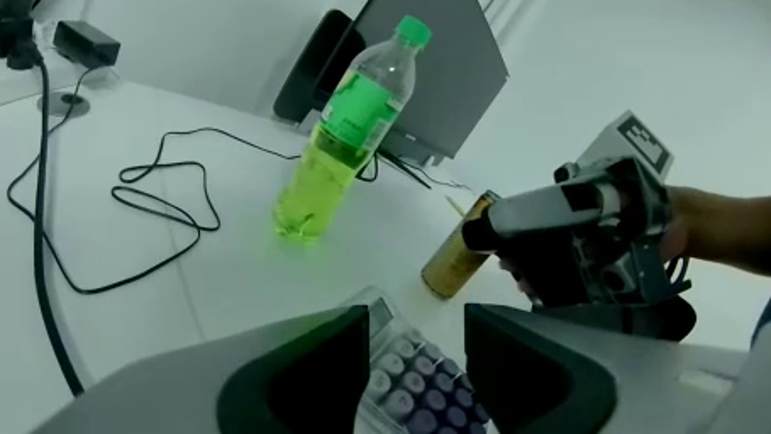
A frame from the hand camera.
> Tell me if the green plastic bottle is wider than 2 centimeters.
yes
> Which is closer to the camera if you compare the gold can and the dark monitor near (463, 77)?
the gold can
